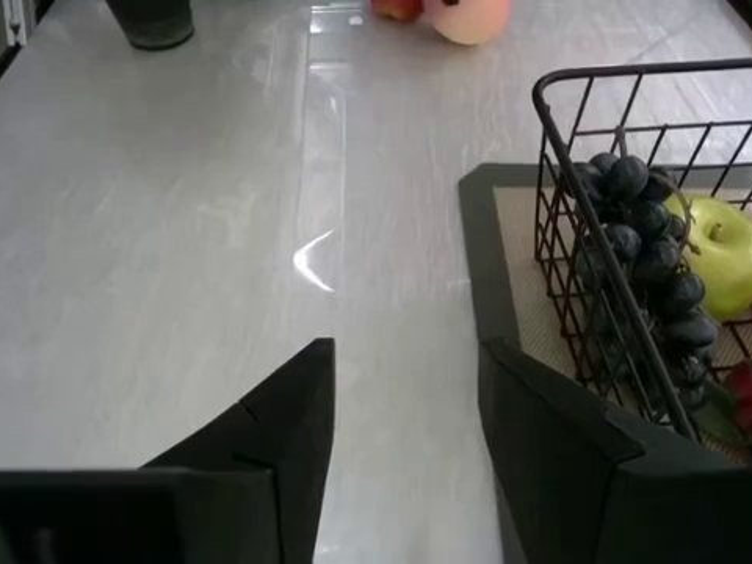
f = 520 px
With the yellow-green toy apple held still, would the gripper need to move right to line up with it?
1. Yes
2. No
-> 1. Yes
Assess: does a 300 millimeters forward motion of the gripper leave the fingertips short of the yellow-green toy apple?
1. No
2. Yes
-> 1. No
